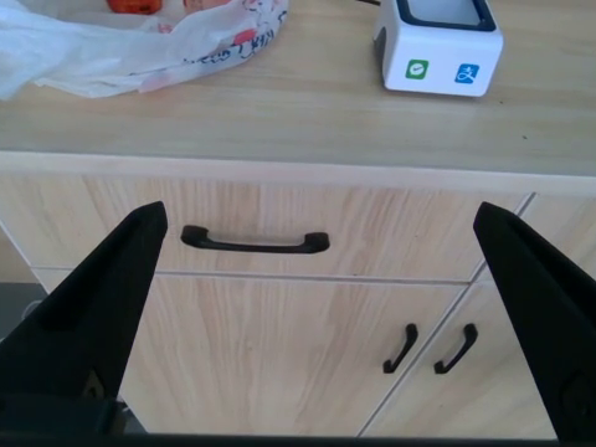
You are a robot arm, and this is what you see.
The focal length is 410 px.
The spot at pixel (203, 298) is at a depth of 45.3 cm.
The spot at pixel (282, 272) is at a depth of 41.7 cm.
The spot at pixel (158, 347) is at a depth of 54.3 cm.
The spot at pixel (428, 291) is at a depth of 44.7 cm.
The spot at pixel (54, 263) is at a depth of 40.7 cm.
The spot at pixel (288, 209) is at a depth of 34.9 cm.
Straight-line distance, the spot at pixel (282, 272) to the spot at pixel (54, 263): 23.0 cm.
